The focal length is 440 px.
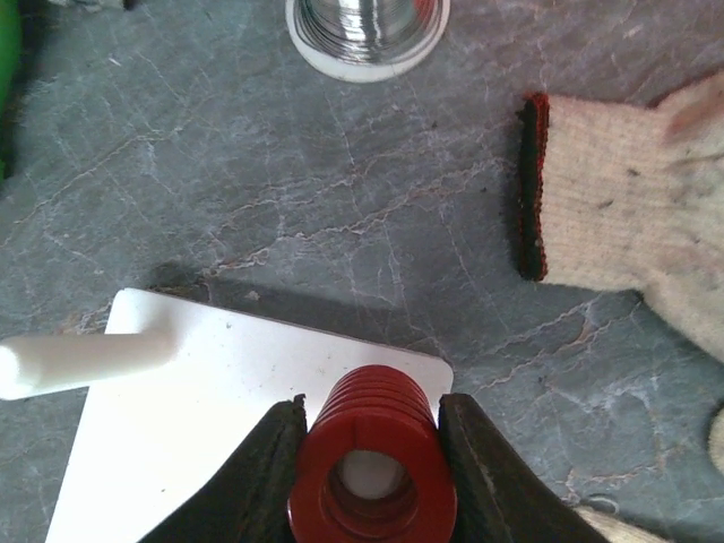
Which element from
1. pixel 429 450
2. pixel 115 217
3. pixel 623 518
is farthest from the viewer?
pixel 115 217

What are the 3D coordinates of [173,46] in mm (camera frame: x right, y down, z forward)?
(-76, -91, 179)

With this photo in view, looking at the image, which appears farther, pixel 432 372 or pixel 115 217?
pixel 115 217

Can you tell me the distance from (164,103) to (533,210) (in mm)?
147

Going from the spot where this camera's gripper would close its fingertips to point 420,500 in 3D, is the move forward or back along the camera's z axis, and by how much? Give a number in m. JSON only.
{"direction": "back", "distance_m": 0.018}

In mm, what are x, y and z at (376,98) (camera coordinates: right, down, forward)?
(7, -66, 169)

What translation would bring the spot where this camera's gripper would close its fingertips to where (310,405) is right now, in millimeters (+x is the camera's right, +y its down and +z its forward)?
(-17, 11, 48)

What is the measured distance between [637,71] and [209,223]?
0.560 ft

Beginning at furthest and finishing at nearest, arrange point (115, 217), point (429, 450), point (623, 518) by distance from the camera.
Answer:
point (115, 217)
point (623, 518)
point (429, 450)

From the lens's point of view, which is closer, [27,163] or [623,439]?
[623,439]

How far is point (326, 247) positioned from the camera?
16.4 cm

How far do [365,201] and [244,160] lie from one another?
0.050 m

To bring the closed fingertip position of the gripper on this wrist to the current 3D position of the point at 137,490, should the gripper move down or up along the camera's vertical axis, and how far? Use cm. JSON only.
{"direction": "down", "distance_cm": 4.1}

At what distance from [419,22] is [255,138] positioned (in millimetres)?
76

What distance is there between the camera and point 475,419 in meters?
0.078

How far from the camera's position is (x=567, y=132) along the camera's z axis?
0.486ft

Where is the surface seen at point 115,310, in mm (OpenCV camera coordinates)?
(-84, 14, 151)

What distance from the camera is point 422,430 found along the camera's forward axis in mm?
78

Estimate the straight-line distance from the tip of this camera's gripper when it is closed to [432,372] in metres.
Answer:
0.055

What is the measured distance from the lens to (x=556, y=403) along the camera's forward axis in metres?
0.151

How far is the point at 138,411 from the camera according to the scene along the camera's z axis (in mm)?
149

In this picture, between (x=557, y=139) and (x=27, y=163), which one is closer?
(x=557, y=139)

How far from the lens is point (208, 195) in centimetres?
17.0

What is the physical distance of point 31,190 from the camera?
0.176 m

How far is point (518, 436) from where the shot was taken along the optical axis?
0.150m

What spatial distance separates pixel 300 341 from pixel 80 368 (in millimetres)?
63

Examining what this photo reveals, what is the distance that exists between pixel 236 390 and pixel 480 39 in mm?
158
